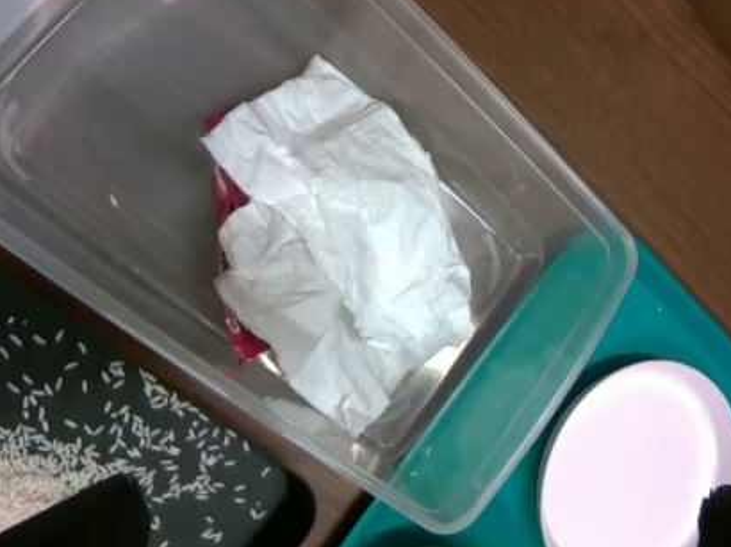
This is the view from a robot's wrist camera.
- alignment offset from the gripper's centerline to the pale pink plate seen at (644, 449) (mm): right by 167, then down by 225
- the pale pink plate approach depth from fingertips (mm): 279
